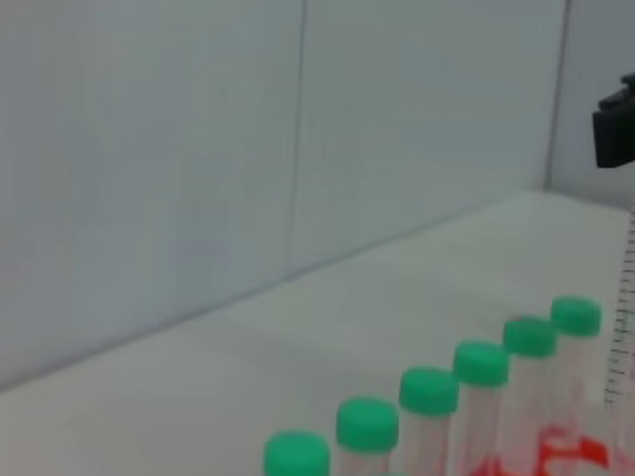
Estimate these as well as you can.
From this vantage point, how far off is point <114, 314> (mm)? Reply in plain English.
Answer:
Relative to the camera, point <114, 314> sits at a depth of 697 millimetres.
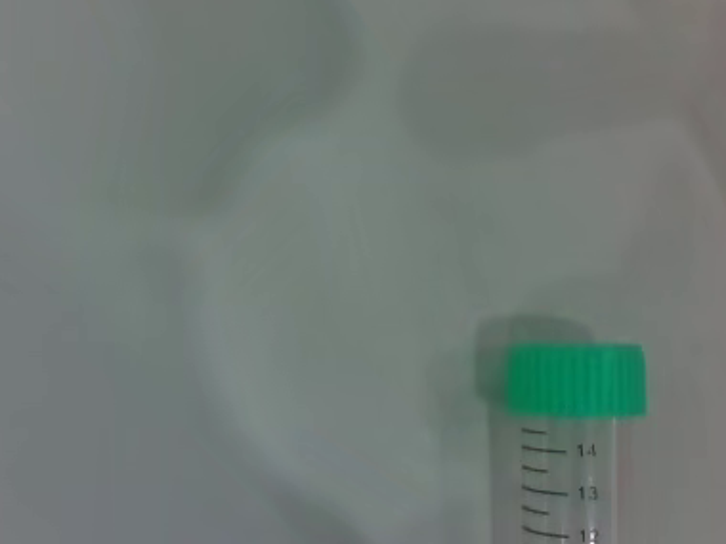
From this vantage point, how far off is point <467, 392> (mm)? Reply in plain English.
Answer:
Relative to the camera, point <467, 392> sits at a depth of 189 millimetres.
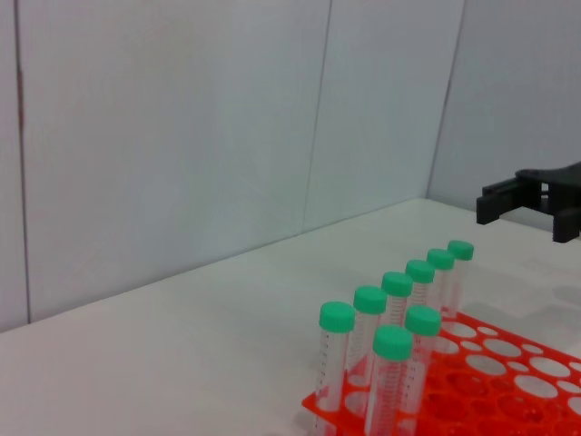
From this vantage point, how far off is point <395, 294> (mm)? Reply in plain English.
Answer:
Relative to the camera, point <395, 294> sits at a depth of 382 millimetres.
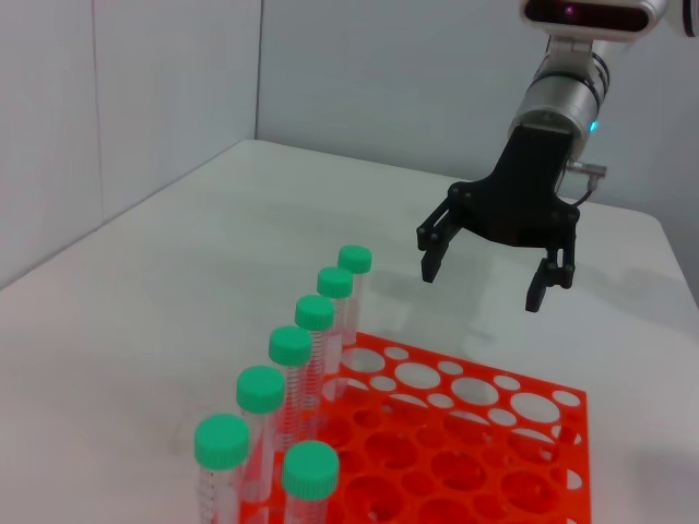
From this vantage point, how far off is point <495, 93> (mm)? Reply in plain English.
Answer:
Relative to the camera, point <495, 93> sits at a depth of 893 millimetres.
